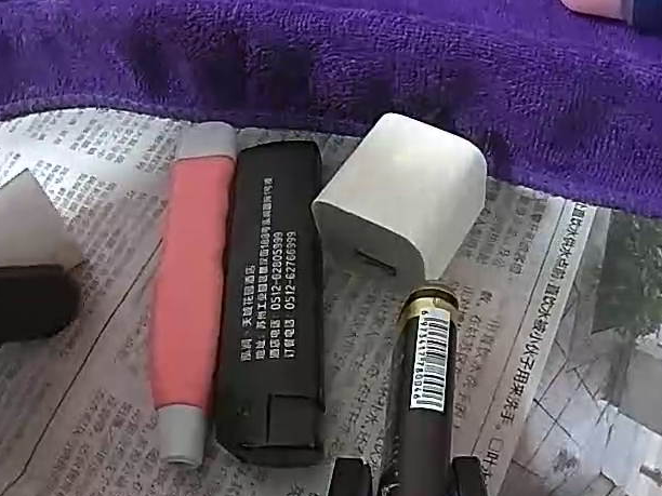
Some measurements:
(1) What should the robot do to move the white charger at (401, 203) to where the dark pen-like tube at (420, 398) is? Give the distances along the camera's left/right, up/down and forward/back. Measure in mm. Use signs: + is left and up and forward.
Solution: -3, -37, -13
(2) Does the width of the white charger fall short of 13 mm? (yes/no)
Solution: No.
